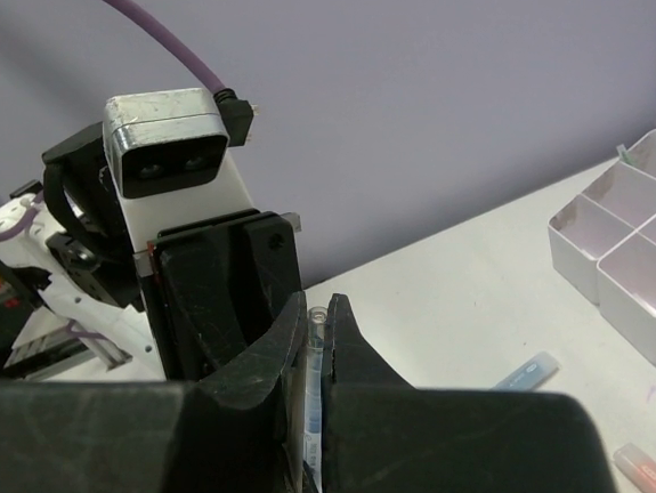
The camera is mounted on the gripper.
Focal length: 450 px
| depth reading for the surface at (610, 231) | 49 cm |
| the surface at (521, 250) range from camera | 62 cm |
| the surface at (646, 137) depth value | 50 cm |
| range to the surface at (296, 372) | 9 cm |
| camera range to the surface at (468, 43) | 63 cm |
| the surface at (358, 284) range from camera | 70 cm |
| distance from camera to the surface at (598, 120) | 73 cm |
